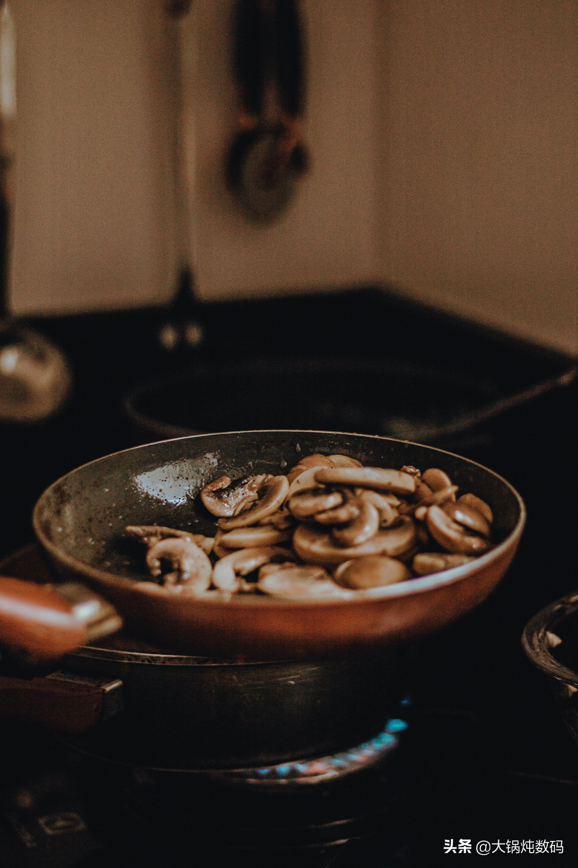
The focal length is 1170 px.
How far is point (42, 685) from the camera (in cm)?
63.0
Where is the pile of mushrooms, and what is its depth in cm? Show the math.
Pixel: (319, 533)
Edges: (147, 554), (490, 512)
Size in pixels = sqrt((490 - 147)^2 + (554 - 512)^2) = 346 px
Physical size: about 17.6 cm
Distance = focal length * physical size / size in pixels = 1170 * 17.6 / 346 = 59.5 cm
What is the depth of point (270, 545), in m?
0.606
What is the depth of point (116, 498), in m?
0.651
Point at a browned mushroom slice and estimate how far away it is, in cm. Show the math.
Pixel: (336, 555)
Edges: (294, 548), (414, 539)
Size in pixels = sqrt((414 - 294)^2 + (548 - 539)^2) = 120 px
Physical size: about 6.0 cm
Distance = focal length * physical size / size in pixels = 1170 * 6.0 / 120 = 58.5 cm
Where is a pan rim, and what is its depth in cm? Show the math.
Pixel: (306, 602)
Edges: (35, 529), (517, 540)
Size in pixels = sqrt((517 - 35)^2 + (540 - 529)^2) = 482 px
Physical size: about 21.5 cm
Distance = focal length * physical size / size in pixels = 1170 * 21.5 / 482 = 52.2 cm
